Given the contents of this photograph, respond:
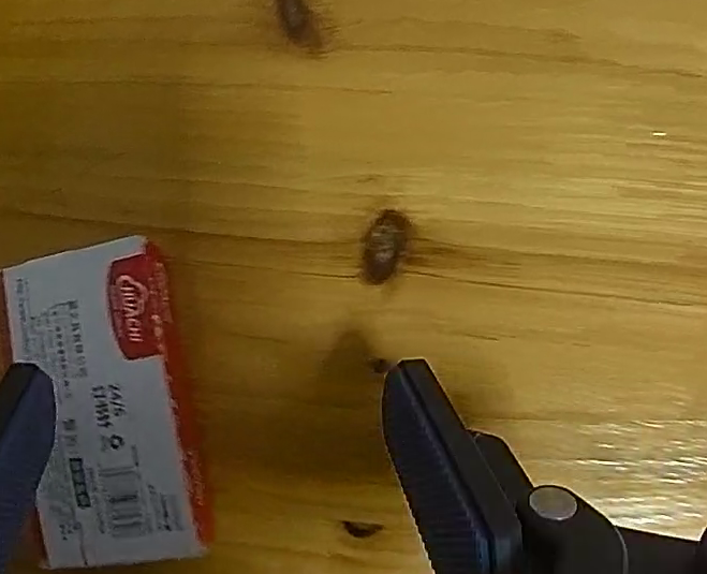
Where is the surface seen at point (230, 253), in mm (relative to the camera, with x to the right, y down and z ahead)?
(-28, -7, 147)

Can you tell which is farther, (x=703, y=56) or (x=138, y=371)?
(x=703, y=56)

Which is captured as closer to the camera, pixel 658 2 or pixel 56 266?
pixel 56 266

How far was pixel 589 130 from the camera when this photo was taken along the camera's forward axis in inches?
5.91

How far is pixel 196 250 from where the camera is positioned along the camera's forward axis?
0.147 m

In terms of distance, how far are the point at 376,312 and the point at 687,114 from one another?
3.73 inches

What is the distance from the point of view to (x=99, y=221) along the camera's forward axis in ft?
0.487

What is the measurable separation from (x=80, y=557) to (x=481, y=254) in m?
0.107

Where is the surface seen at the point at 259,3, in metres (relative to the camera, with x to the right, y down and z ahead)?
(-0.023, -0.073, 0.158)

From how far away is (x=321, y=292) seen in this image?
144mm

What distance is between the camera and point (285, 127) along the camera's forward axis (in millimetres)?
152

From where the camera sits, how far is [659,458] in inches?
5.37

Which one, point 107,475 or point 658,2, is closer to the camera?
point 107,475

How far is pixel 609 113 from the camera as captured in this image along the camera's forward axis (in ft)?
0.496

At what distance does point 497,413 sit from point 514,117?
0.068m

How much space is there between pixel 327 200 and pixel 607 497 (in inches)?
3.67

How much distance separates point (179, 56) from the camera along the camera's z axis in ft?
0.512
